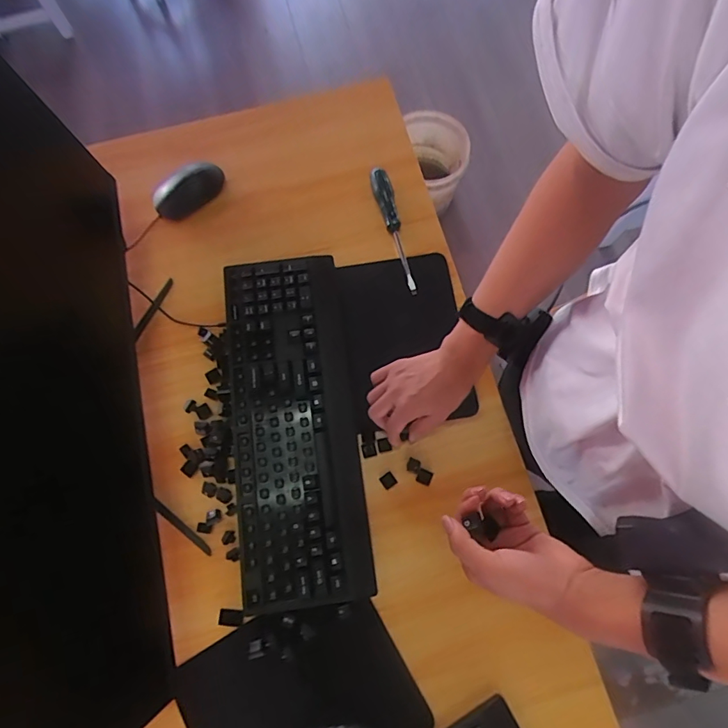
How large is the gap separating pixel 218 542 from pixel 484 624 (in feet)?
1.07

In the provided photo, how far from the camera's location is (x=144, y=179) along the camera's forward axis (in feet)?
2.32

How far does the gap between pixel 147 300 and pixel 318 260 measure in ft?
0.79

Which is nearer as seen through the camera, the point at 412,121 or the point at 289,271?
the point at 289,271

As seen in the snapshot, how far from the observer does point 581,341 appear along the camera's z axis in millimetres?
430

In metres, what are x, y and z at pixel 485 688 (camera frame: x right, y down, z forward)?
(0.134, 0.359, 0.512)

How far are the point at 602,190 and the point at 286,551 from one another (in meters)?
0.50

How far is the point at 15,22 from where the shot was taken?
1557 mm

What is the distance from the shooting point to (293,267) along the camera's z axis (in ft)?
2.06

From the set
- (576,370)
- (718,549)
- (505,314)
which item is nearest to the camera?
(718,549)

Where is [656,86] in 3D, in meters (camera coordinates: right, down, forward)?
(0.171, -0.162, 0.270)

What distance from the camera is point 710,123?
0.22m

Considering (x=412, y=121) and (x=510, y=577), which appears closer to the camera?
(x=510, y=577)

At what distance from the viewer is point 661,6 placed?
0.25m

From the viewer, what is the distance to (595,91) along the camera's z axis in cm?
31.7

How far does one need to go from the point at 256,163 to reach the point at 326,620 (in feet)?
2.07

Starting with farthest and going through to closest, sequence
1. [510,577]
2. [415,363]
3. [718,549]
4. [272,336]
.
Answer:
[272,336]
[415,363]
[510,577]
[718,549]

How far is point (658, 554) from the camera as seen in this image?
1.028ft

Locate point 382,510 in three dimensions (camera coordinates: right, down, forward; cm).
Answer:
(2.3, 17.9, 56.5)

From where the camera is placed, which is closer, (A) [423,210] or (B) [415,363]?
(B) [415,363]

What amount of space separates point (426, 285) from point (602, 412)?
0.32m

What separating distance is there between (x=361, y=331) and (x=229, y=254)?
8.91 inches

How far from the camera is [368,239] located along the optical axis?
0.66 metres
